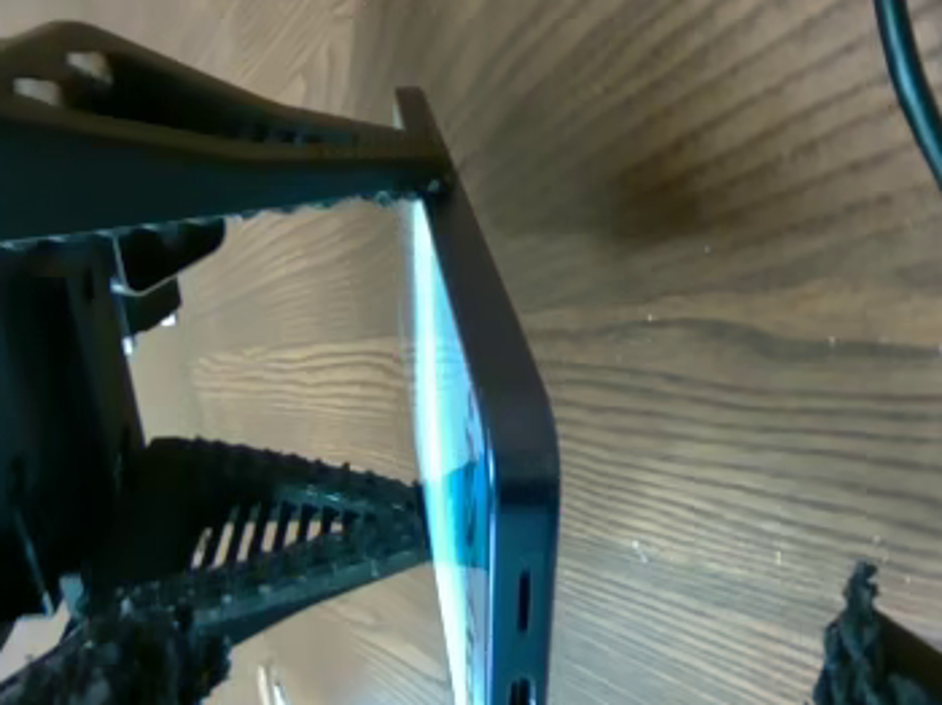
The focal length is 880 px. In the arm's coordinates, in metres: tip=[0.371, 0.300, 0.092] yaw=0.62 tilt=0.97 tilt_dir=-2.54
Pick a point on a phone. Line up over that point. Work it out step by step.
Phone: at (483, 410)
Where the gripper would land: (512, 647)
Offset right in the image ≈ -0.009 m
Offset up in the image ≈ 0.025 m
Image right, in the arm's axes = (cos(yaw), sin(yaw)) = (cos(0.62), sin(0.62)) = (0.814, 0.581)
Image up, in the arm's axes = (-sin(yaw), cos(yaw)) = (-0.581, 0.814)
Move = offset right · image right + offset up · image up = -0.009 · (0.814, 0.581) + 0.025 · (-0.581, 0.814) = (-0.022, 0.015) m
Goal = tip + move = (0.371, 0.300) + (-0.022, 0.015) = (0.349, 0.315) m
Distance to move = √((-0.022)² + 0.015²) = 0.027 m
Lined up already (within 0.02 m)? 0.027 ≥ 0.02, so no
